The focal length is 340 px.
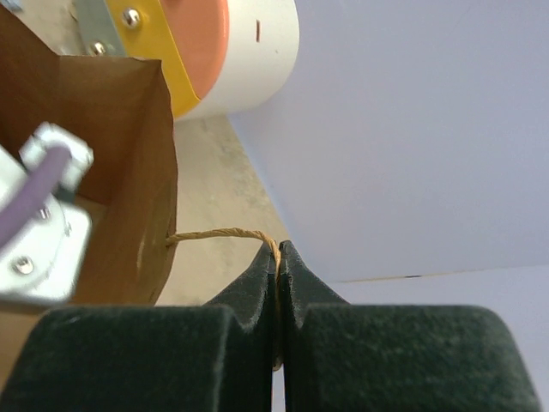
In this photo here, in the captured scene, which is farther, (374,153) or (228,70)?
(374,153)

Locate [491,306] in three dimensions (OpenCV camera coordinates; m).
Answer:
(0.352, 0.161, 0.555)

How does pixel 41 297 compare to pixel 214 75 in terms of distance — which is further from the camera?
pixel 214 75

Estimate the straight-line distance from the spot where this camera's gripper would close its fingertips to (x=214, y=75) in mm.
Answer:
271

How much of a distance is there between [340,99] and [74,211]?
0.524 m

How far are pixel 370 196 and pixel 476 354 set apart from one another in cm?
64.2

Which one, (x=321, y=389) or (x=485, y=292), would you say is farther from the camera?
(x=485, y=292)

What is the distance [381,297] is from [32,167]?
67.8 centimetres

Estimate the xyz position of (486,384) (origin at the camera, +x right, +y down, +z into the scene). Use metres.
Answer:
(0.018, 0.016, 0.030)

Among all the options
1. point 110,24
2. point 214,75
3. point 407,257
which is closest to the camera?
point 214,75

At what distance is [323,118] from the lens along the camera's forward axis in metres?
0.611

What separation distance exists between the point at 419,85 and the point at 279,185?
337 mm

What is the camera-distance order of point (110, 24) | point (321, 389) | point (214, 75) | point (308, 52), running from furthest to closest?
point (308, 52) > point (110, 24) > point (214, 75) > point (321, 389)

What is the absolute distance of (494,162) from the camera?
1.726ft

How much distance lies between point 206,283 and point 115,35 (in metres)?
0.376

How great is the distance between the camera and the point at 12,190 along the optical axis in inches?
4.38

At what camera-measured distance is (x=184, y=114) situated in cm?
40.2

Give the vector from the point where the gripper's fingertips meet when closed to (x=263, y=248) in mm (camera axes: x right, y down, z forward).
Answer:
(-5, -1, -18)

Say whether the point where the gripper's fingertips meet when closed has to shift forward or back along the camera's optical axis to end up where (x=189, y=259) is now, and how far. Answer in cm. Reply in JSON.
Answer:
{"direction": "forward", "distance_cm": 39.1}

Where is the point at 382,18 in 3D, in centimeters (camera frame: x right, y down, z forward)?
(15.0, -28.3, 49.1)

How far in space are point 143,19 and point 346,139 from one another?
0.373m

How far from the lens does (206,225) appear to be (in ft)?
1.914

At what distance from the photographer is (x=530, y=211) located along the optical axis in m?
0.539

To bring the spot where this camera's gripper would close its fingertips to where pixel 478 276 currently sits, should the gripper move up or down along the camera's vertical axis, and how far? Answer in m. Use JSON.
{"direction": "down", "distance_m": 0.108}

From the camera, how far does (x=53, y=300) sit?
0.117 metres

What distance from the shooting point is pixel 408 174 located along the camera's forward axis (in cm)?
59.6

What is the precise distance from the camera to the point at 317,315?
0.115 ft
